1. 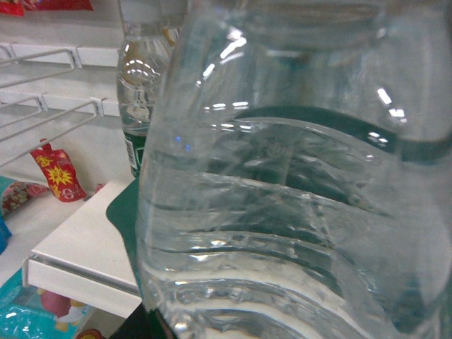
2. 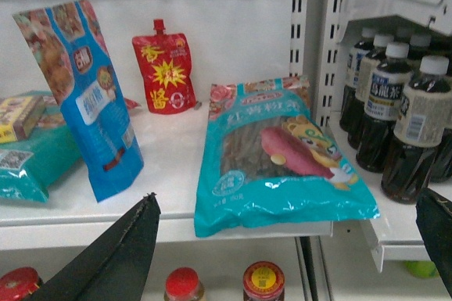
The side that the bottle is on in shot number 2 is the right.
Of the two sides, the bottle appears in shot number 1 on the left.
